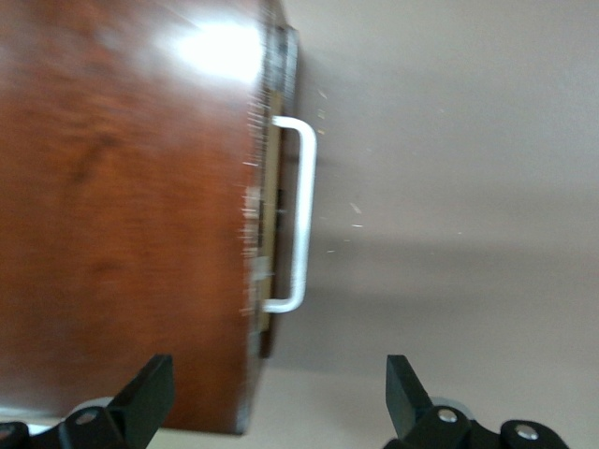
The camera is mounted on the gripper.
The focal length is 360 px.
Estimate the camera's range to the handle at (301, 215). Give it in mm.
332
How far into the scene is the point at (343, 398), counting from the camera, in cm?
51.4
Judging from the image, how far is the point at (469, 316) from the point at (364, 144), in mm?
265
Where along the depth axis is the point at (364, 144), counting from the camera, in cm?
43.5
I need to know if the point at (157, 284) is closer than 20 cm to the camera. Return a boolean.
false
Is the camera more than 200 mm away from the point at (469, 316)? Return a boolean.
true
